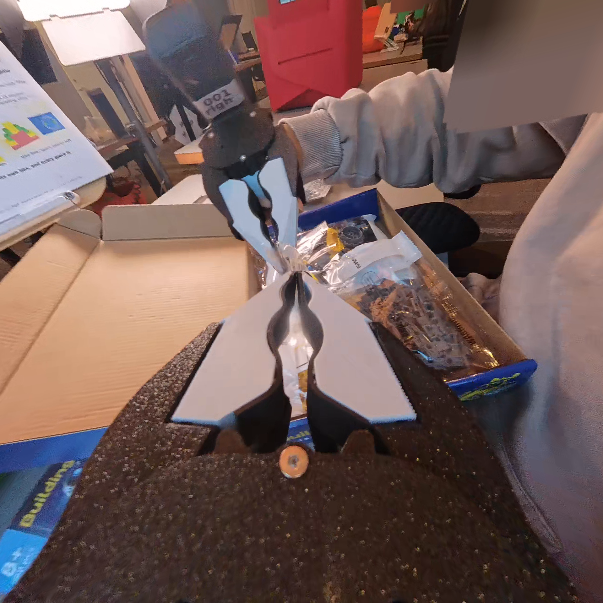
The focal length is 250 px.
The photo places point (409, 334) at a depth of 24.2 centimeters.
In terms of distance to the camera, between point (369, 341) and point (367, 116) the larger belongs to point (367, 116).
The distance of point (369, 341) from point (409, 334) is about 17.3 centimeters.
Taking depth into account, point (387, 259) and point (382, 314) are 8.5 centimeters apart.
Point (235, 63) and point (78, 493) differ in depth, and the closer of them is point (78, 493).
Point (382, 314) is at a depth of 26.6 centimeters.
Point (367, 116) and point (78, 493) are 37.7 centimeters apart.
The range from the camera to point (387, 259) is 31.5 centimeters.
